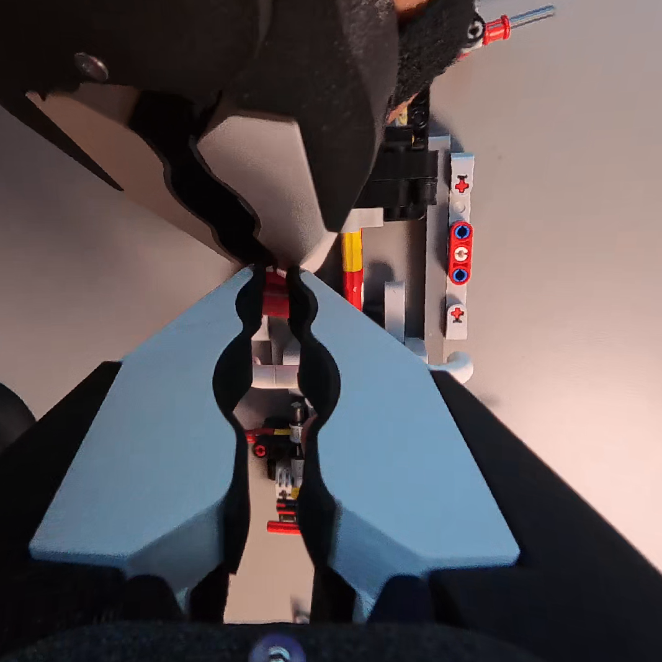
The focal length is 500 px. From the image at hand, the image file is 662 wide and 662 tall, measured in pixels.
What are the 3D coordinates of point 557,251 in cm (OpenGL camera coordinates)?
(8.8, 3.2, -20.7)

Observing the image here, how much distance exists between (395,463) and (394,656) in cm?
2.9

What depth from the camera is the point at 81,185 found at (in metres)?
0.211

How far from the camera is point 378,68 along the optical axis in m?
0.076

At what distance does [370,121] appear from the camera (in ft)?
0.263

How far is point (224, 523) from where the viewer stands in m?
0.069

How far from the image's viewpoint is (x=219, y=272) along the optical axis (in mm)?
219

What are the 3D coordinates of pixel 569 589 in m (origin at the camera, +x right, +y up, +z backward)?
(0.028, -0.031, -0.065)

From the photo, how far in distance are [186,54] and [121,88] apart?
1.39 inches

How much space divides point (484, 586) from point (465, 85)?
17.9cm

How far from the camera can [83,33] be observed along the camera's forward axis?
0.071 metres

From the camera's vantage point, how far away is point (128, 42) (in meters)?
0.071

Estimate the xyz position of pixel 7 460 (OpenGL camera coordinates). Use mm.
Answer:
(-49, -19, -71)

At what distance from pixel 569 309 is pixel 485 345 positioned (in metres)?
0.035

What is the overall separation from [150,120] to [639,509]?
25.2 cm

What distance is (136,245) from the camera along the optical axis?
0.218 metres

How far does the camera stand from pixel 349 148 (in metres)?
0.088
